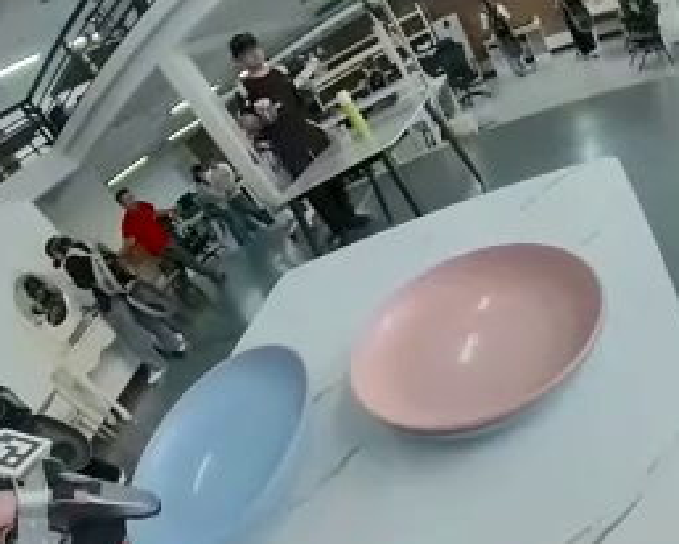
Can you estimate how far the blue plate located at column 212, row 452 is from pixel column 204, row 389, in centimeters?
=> Approx. 9.1 centimeters
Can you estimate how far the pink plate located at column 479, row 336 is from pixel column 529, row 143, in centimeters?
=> Approx. 321.9 centimeters
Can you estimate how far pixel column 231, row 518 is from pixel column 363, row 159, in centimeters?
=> Approx. 147.7 centimeters
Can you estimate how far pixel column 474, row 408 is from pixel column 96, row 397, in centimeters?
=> Approx. 387.4 centimeters
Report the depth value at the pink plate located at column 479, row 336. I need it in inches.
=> Approx. 15.5 inches
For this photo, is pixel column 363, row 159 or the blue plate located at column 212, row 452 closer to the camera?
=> The blue plate located at column 212, row 452
